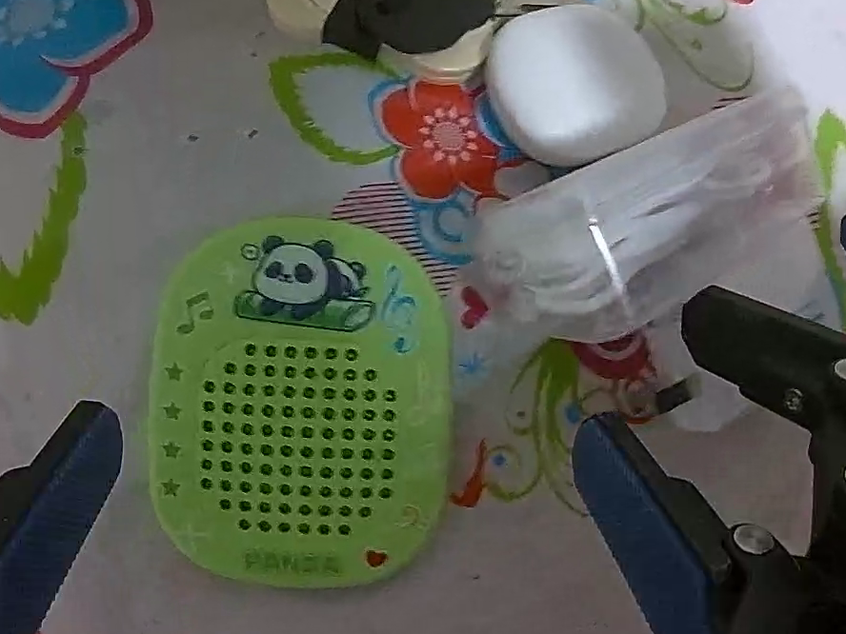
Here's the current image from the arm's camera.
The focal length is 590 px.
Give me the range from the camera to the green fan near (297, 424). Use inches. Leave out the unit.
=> 5.2
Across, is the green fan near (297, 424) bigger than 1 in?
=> Yep
